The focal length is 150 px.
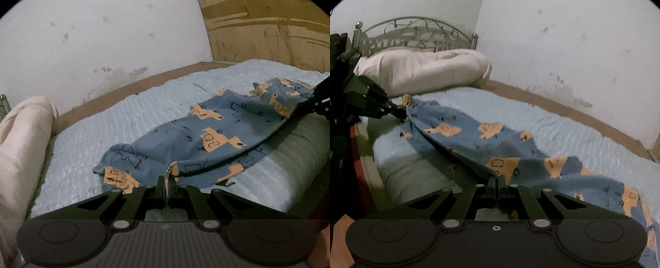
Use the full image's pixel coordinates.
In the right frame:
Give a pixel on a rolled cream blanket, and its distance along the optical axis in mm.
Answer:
[422, 68], 535 mm

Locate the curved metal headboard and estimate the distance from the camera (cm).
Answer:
(412, 31), 102.4 cm

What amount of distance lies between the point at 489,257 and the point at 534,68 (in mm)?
1577

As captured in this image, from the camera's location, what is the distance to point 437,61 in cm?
62.4

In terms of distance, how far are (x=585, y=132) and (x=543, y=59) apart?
1.113 m

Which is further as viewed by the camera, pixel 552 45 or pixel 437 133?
pixel 552 45

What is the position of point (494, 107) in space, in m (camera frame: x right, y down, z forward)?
(-0.011, -0.121, 0.538)

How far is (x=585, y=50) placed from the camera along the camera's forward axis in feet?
3.318

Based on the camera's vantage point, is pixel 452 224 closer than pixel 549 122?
Yes

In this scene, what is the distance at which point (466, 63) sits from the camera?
0.783 m

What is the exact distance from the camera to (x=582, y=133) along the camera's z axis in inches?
18.18

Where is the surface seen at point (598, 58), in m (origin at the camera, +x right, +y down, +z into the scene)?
(0.871, -0.717, 0.966)

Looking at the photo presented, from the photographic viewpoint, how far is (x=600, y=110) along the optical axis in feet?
3.615

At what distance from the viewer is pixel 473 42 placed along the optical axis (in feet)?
5.365

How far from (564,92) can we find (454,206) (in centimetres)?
144.1

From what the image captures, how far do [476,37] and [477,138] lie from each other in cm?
188.2

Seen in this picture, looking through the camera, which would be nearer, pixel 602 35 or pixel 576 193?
pixel 576 193

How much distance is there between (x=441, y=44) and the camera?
4.435ft

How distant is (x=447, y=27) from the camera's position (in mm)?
1281
